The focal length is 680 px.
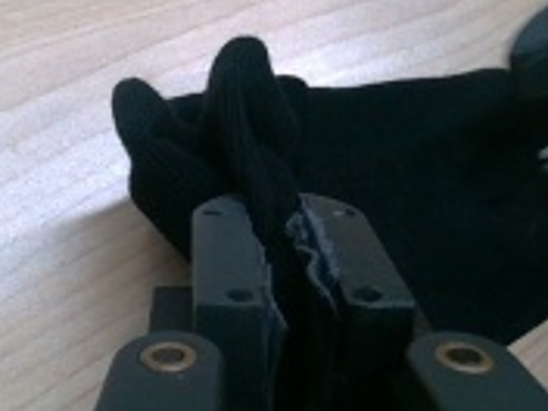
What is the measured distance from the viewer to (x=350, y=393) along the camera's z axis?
8.1 centimetres

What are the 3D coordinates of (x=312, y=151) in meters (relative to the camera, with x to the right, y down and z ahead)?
(0.010, -0.014, 0.181)

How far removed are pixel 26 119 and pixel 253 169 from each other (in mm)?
74

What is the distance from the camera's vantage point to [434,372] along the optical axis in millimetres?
72

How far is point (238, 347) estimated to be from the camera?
0.260 feet

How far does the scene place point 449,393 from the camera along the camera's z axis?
6.8 centimetres

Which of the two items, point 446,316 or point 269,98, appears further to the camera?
point 446,316

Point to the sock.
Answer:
(418, 182)

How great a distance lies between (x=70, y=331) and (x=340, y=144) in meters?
0.085

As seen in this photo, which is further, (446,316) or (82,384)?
(446,316)

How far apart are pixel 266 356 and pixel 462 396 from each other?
25mm

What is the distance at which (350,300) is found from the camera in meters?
0.078

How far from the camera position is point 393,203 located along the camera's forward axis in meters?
0.184

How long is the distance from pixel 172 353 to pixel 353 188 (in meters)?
0.113

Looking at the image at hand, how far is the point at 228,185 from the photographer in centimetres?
11.6

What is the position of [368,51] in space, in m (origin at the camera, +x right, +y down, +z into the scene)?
(0.027, -0.044, 0.201)

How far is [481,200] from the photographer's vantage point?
19.2 centimetres

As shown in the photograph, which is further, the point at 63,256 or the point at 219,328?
the point at 63,256
